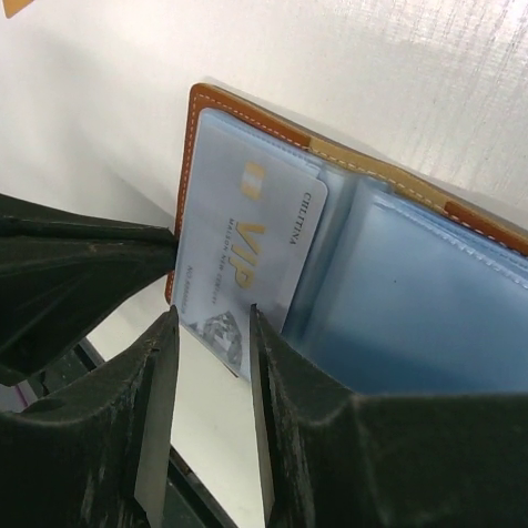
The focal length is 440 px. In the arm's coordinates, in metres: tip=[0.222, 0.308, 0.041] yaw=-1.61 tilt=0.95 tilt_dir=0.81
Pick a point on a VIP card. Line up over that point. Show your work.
VIP card: pixel (245, 240)
Where the gripper would land: (248, 308)
Gap right in the image ≈ -0.001 m
Gap up in the image ≈ 0.026 m
Image right, in the arm's axes = (cos(yaw), sin(yaw)) = (cos(-1.61), sin(-1.61)) = (-0.039, -0.999)
Image up, in the arm's axes = (-sin(yaw), cos(yaw)) = (0.999, -0.039)
Move = gap right · image right + gap up · image up = -0.001 · (-0.039, -0.999) + 0.026 · (0.999, -0.039) = (0.026, 0.000) m
New position = tip + move = (0.222, 0.308) + (0.026, 0.000) = (0.248, 0.308) m
Length of the move = √(0.026² + 0.000²) = 0.026 m
Lined up already (within 0.02 m)? 0.026 ≥ 0.02, so no
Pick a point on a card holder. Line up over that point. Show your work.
Card holder: pixel (195, 101)
Where the gripper would land: (248, 308)
Gap right in the image ≈ -0.030 m
Gap up in the image ≈ 0.073 m
Image right, in the arm's axes = (cos(yaw), sin(yaw)) = (cos(-1.61), sin(-1.61)) = (-0.039, -0.999)
Image up, in the arm's axes = (-sin(yaw), cos(yaw)) = (0.999, -0.039)
Move = gap right · image right + gap up · image up = -0.030 · (-0.039, -0.999) + 0.073 · (0.999, -0.039) = (0.074, 0.027) m
New position = tip + move = (0.222, 0.308) + (0.074, 0.027) = (0.296, 0.335) m
Length of the move = √(0.074² + 0.027²) = 0.079 m
Lined up already (within 0.02 m)? 0.079 ≥ 0.02, so no
